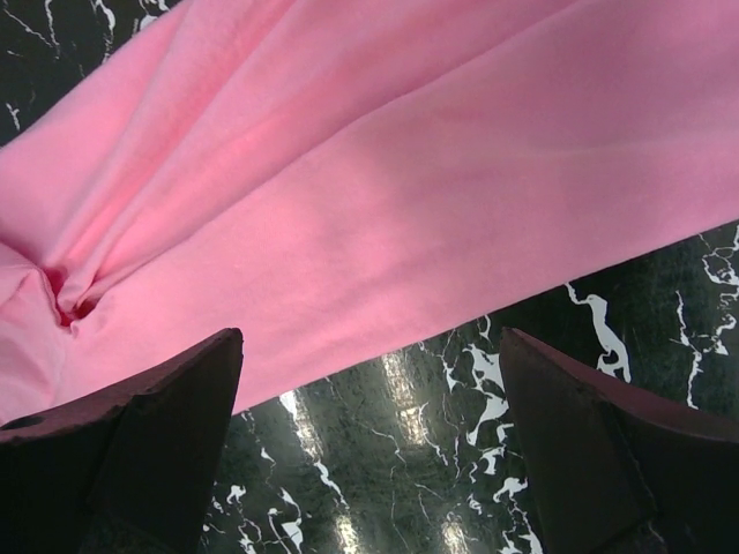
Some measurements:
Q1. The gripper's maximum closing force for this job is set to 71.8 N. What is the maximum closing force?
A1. The maximum closing force is 71.8 N.

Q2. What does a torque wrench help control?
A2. How tightly a fastener is turned

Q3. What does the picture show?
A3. A piece of pink fabric lies partly folded and bunched on a dark, white-veined marble-look surface, with two dark gripper fingers at the bottom of the view.

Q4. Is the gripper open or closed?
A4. The gripper is open, with a wide gap between its two fingers.

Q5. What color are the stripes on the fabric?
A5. The fabric has no visible stripes; it is plain pink.

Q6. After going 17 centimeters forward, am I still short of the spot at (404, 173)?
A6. Nope

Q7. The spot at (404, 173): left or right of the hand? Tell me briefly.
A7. The answer is right.

